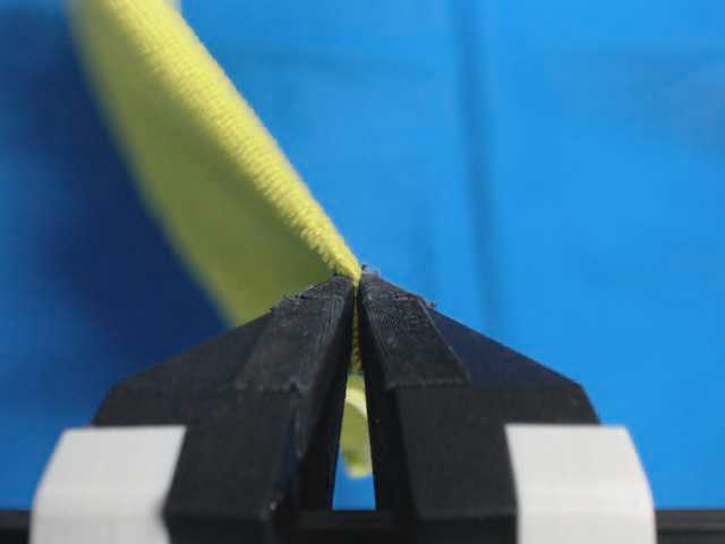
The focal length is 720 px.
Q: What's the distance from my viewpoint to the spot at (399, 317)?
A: I'd estimate 11.2 centimetres.
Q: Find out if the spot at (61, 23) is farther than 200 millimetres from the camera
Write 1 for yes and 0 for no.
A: 1
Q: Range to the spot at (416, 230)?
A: Close to 33.9 centimetres.
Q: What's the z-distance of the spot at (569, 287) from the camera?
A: Depth: 33.4 centimetres.
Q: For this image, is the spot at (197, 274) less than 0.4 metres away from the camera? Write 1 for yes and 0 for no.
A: 1
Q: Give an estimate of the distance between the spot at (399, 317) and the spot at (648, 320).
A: Around 25.5 centimetres, point to point.
